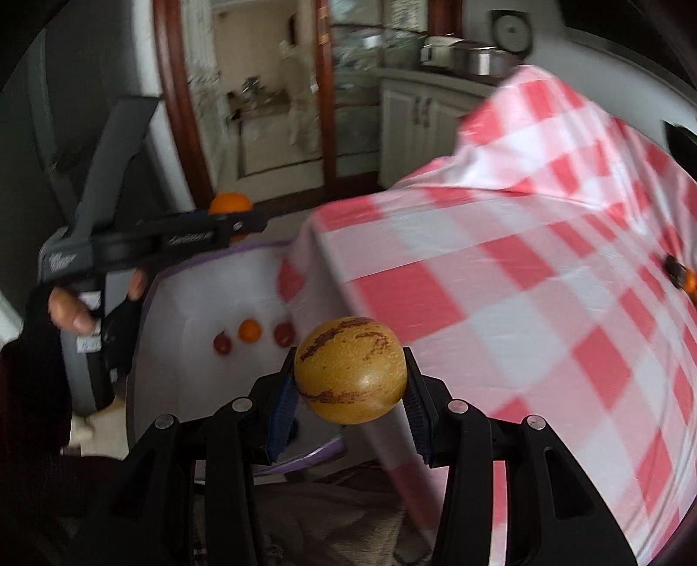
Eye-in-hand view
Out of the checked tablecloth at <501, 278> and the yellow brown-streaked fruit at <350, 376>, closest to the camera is the yellow brown-streaked fruit.
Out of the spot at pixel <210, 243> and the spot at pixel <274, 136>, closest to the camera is the spot at pixel <210, 243>.
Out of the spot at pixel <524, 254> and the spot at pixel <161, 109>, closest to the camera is the spot at pixel <524, 254>.
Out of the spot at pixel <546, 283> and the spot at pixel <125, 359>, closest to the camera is the spot at pixel <125, 359>.
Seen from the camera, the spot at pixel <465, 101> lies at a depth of 25.6 inches.
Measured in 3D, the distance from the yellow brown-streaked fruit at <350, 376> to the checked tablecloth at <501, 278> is 6.0 inches.
